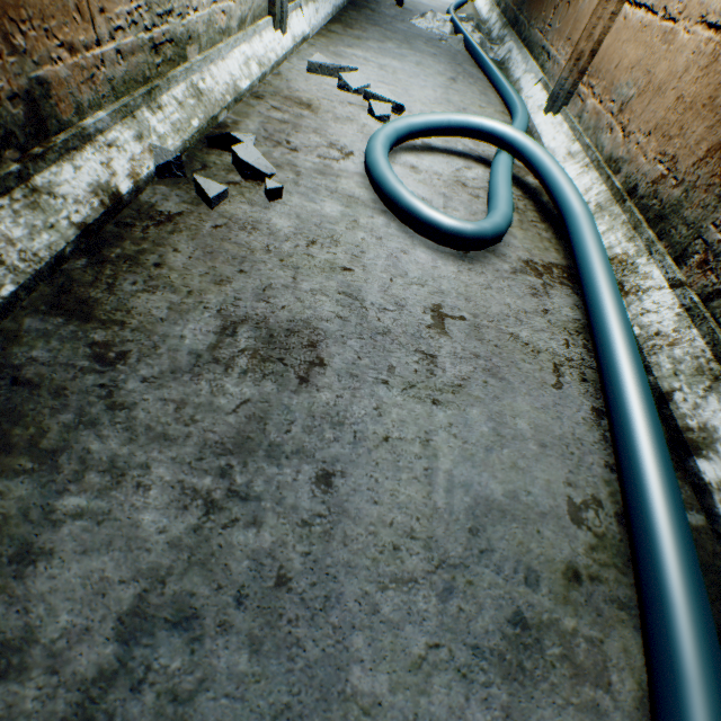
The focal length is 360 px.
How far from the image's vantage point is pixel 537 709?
0.52m

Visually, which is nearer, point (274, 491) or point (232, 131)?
point (274, 491)

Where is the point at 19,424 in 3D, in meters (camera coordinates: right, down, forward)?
(-0.58, 0.11, 0.61)

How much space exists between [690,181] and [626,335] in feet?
2.07

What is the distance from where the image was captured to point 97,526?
0.55 meters

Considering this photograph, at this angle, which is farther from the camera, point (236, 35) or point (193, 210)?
point (236, 35)

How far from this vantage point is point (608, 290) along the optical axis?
1.03 metres

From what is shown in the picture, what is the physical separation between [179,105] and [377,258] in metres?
0.88

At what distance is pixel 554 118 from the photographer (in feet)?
6.77

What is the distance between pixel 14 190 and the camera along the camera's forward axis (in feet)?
2.48

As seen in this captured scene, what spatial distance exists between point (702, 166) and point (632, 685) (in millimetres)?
1363

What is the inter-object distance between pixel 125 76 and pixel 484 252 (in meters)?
1.20

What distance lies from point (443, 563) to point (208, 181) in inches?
45.5

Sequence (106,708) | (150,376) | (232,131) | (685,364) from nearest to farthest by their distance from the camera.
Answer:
(106,708)
(150,376)
(685,364)
(232,131)

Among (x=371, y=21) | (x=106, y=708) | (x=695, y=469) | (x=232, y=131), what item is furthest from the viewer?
(x=371, y=21)

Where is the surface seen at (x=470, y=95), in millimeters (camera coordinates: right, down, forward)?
(737, -1781, 2420)

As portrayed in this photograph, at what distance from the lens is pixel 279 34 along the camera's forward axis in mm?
2008

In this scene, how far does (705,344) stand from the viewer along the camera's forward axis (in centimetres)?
94

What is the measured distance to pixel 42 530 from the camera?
0.53m

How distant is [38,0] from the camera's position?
73 centimetres

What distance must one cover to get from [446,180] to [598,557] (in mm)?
1426

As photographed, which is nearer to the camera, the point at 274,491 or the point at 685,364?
the point at 274,491

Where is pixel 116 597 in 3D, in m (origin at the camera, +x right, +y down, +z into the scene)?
(-0.34, 0.33, 0.50)
